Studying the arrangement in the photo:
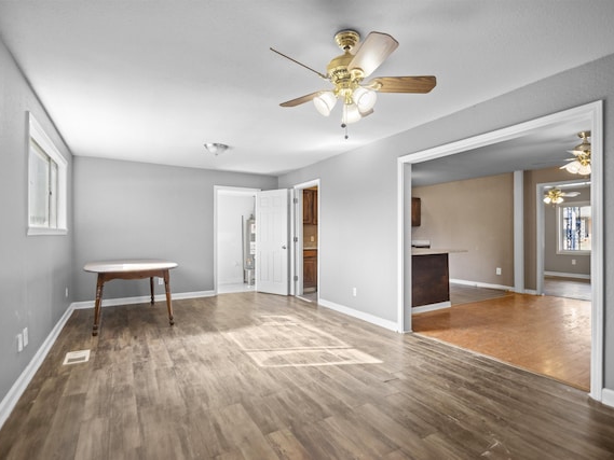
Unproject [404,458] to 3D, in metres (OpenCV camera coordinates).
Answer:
(0.49, 1.15, 1.67)

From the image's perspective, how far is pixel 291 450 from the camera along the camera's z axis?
174cm

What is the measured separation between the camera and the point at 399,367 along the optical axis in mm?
2791

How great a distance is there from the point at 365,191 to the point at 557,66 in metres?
2.38

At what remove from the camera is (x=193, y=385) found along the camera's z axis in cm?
252

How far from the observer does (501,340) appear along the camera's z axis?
3.47 metres

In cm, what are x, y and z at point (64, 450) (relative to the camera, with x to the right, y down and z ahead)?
(-126, 115, 176)

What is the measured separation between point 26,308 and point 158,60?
210cm

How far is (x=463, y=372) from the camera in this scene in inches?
106

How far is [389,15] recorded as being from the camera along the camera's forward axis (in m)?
1.79

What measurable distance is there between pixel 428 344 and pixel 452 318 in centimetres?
126

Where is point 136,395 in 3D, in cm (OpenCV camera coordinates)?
(-119, 116, 236)

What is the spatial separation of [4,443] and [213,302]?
3.70m

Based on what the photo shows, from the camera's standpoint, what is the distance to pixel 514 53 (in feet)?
7.06

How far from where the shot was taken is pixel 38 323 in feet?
9.62

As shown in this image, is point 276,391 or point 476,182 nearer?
point 276,391

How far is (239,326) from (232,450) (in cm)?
239

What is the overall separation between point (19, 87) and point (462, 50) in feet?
10.1

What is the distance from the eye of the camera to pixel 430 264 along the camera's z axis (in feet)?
16.3

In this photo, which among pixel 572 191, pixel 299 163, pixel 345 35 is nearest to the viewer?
pixel 345 35

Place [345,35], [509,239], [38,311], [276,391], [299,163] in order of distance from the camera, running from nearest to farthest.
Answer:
[345,35] < [276,391] < [38,311] < [299,163] < [509,239]

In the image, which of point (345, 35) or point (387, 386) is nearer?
point (345, 35)

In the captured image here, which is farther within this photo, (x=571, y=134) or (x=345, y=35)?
(x=571, y=134)
